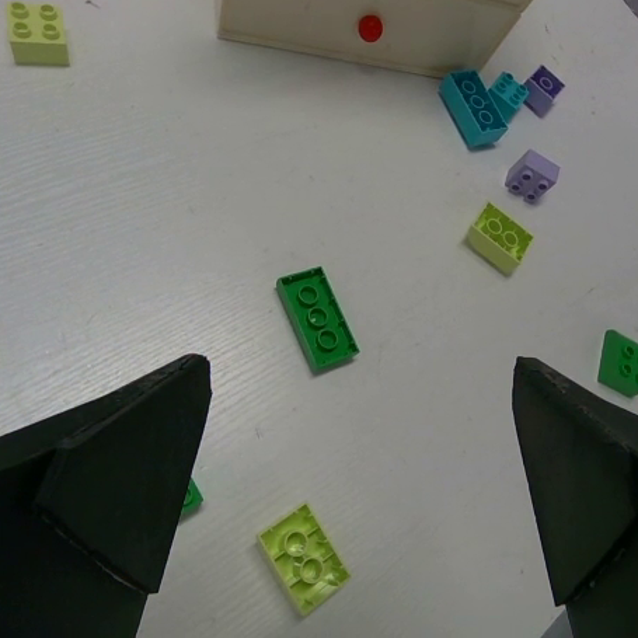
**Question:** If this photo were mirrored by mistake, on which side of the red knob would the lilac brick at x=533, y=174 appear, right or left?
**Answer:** Left

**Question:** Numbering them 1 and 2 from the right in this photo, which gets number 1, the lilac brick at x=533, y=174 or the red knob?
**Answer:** The lilac brick

